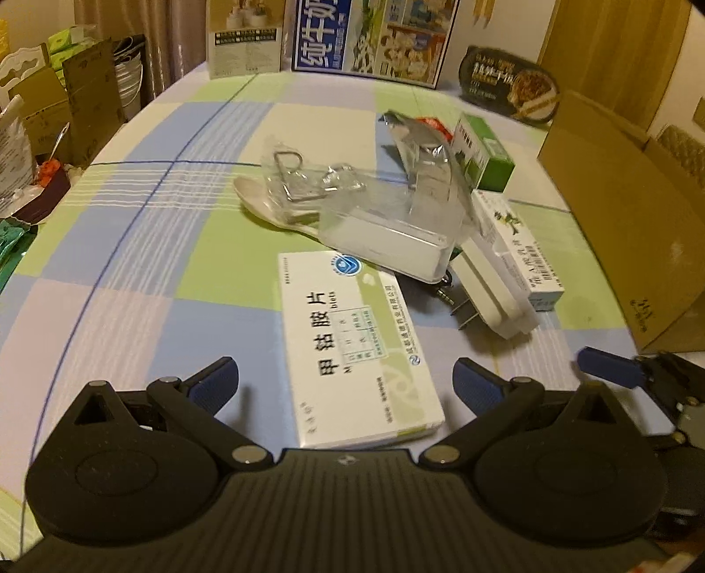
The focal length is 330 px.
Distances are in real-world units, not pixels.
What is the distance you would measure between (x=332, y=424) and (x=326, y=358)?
35 millimetres

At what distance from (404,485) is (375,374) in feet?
0.356

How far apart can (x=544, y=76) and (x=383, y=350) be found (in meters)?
0.626

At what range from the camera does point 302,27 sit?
44.8cm

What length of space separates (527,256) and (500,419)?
0.201 meters

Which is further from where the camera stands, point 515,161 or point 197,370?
point 515,161

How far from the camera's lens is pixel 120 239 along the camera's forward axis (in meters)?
0.229

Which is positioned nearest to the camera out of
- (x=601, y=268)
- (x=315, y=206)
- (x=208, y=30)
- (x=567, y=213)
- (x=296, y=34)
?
(x=315, y=206)

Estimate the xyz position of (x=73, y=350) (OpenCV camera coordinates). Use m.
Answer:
(-0.185, 0.047, 0.162)

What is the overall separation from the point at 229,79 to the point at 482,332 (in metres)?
0.555

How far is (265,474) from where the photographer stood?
0.179 ft

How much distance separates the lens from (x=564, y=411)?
6.9cm

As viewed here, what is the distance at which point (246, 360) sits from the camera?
18.2 centimetres

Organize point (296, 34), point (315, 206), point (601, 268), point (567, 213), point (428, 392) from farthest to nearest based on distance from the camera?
point (296, 34) > point (567, 213) > point (601, 268) > point (315, 206) > point (428, 392)

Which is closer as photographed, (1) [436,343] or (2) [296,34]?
(1) [436,343]

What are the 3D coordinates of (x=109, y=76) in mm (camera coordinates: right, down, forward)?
(-892, -768, 812)

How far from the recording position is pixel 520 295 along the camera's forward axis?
0.170 m

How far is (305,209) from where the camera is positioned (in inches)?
9.75

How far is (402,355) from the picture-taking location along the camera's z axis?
0.168 m

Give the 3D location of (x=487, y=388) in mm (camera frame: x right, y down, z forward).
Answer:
(51, 39, 107)

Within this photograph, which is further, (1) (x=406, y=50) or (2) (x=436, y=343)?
(1) (x=406, y=50)

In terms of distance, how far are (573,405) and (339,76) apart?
2.037 ft

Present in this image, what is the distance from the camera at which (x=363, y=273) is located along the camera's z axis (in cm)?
20.2
